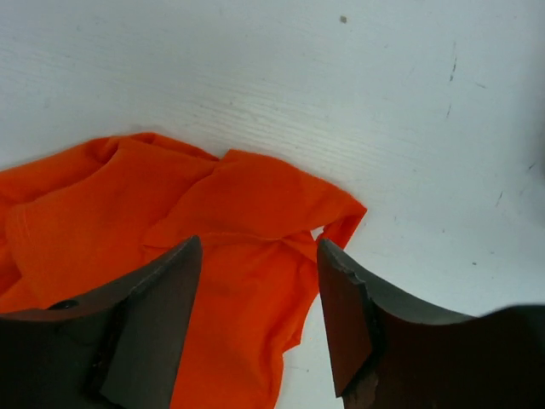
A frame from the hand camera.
What is the distance between the camera and pixel 203,230? Reply in plain English. Answer: The camera is 25.8cm from pixel 203,230.
distance camera pixel 130,318
Reply in plain English. Answer: The camera is 7.5cm from pixel 130,318.
What distance is pixel 30,258 from the camera at? Reply in plain English. Answer: 24.6cm, roughly.
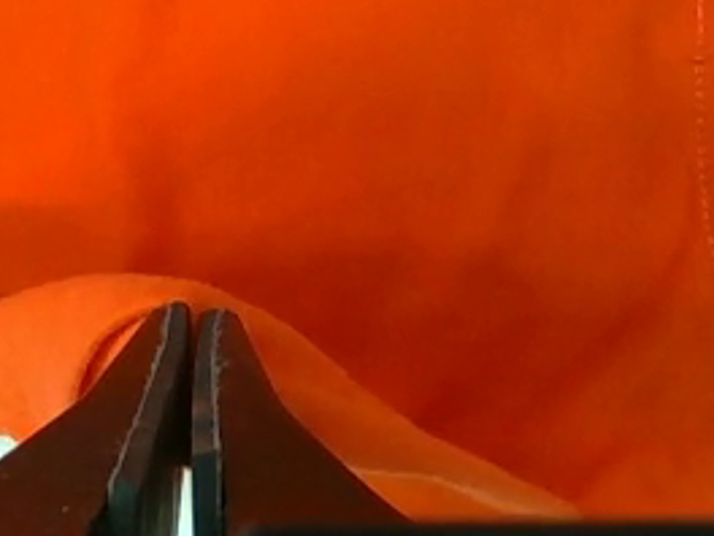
What is the distance between the camera and pixel 539,196? Reply in plain English. Answer: The camera is 30.0cm from pixel 539,196.
distance camera pixel 325,87
Reply in plain English. Answer: The camera is 31.6cm from pixel 325,87.
What distance is pixel 328,150 from the camera at? Reply in plain English. Answer: 31.8cm, roughly.
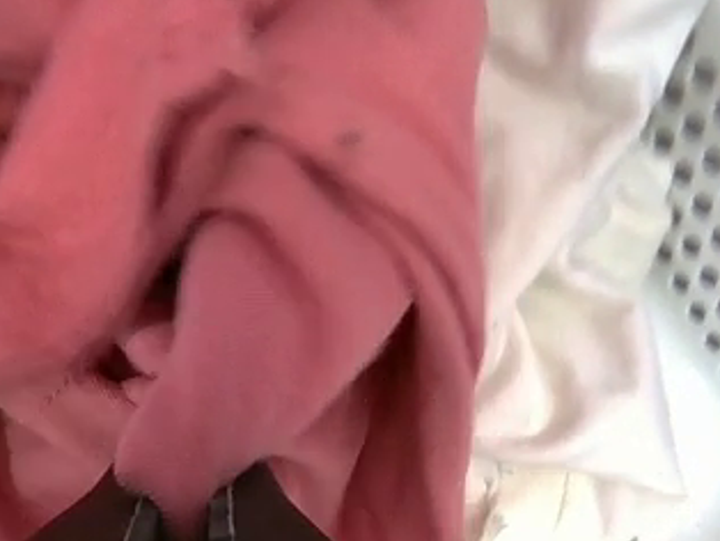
What is the distance between the camera and pixel 487,420? Reply in plain English. Answer: The camera is 25.4cm from pixel 487,420.
distance camera pixel 512,301
Reply in plain English. Answer: The camera is 25.1cm from pixel 512,301.
What distance is pixel 519,349 from the camera at? Reply in plain English. Answer: 25.7cm, roughly.
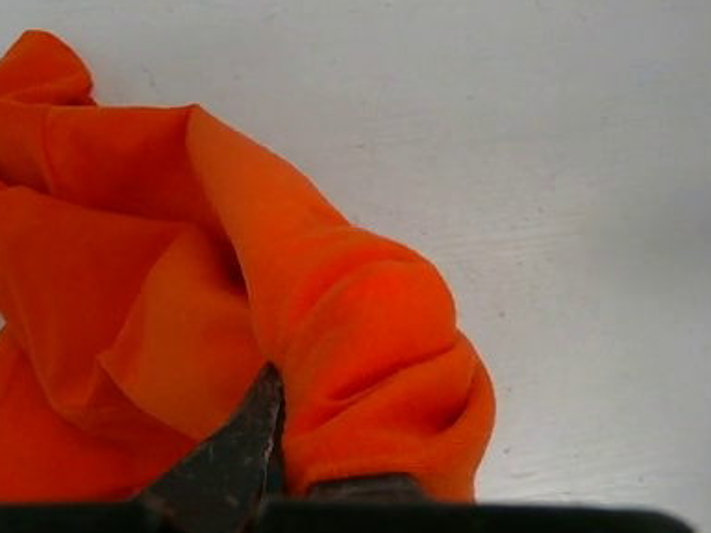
What is the distance between the camera and pixel 637,100? Reply in plain English. Answer: The camera is 39.9cm from pixel 637,100.
distance camera pixel 195,97
Reply in plain English. Answer: The camera is 37.9cm from pixel 195,97.
What distance is pixel 456,134 from the camera at? Reply in plain English. Answer: 38.8cm, roughly.
